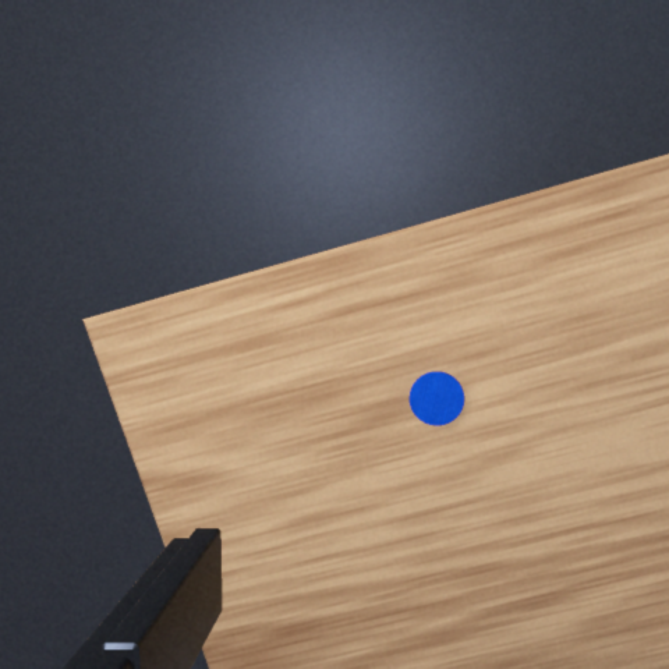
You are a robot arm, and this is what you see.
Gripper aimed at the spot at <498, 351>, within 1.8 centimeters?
No.
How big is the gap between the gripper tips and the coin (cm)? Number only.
16.2
